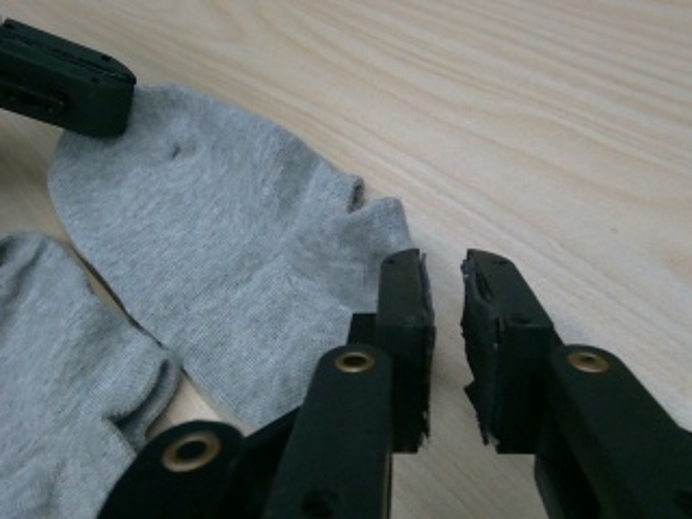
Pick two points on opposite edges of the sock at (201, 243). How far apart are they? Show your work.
Real size ~ 7.8 cm
Opposite edges: (139, 323), (289, 133)
Size in the image = sqrt((289 - 139)**2 + (323 - 133)**2) = 242 px
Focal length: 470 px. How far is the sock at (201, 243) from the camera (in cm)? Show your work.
Distance = focal length * real size / size in the image = 470 * 7.8 / 242 = 15.1 cm
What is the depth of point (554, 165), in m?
0.154
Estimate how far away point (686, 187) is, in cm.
14.3
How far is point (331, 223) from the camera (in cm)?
13.6
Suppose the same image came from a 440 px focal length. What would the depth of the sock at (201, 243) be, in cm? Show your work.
Distance = focal length * real size / size in the image = 440 * 7.8 / 242 = 14.2 cm
